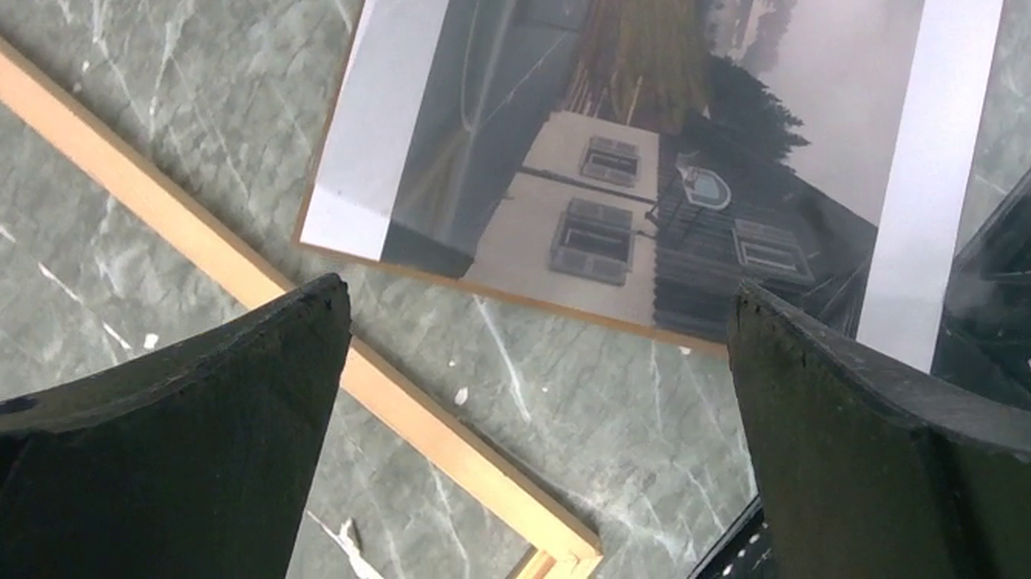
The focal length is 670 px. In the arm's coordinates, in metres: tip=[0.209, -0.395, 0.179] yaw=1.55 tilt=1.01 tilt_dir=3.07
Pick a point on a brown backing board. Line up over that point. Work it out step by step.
Brown backing board: at (513, 294)
Where the gripper would land: (523, 292)
Gap right in the image ≈ -0.005 m
Gap up in the image ≈ -0.001 m
Image right, in the arm's axes = (cos(yaw), sin(yaw)) = (cos(1.55), sin(1.55)) = (0.021, 1.000)
Image up, in the arm's axes = (-sin(yaw), cos(yaw)) = (-1.000, 0.021)
Move = gap right * image right + gap up * image up = -0.005 * (0.021, 1.000) + (-0.001) * (-1.000, 0.021) = (0.001, -0.005) m
New position = tip + move = (0.209, -0.395) + (0.001, -0.005) = (0.210, -0.400) m
Distance to move = sqrt(0.001^2 + (-0.005)^2) = 0.005 m
Already lined up (within 0.02 m)? 0.005 < 0.02, so yes
